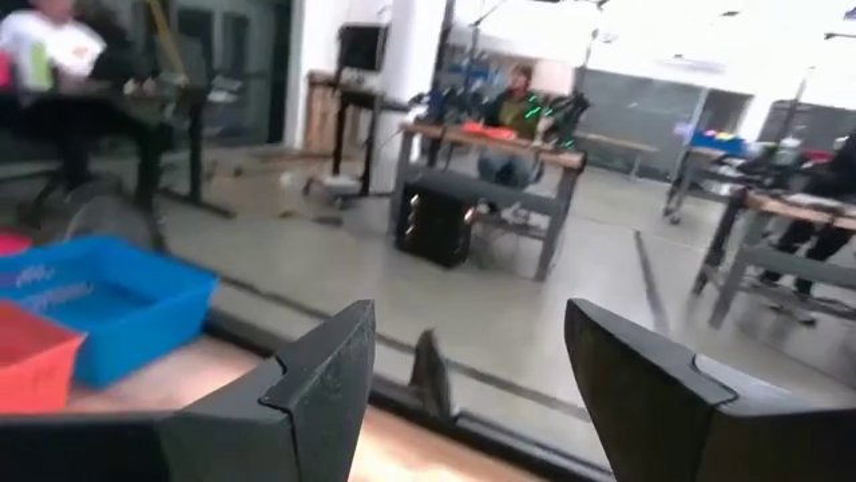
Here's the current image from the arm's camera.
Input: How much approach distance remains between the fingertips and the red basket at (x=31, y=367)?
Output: About 11.6 centimetres.
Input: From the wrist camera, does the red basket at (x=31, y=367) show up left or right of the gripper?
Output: Left.
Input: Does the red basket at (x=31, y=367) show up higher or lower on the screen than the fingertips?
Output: Lower.
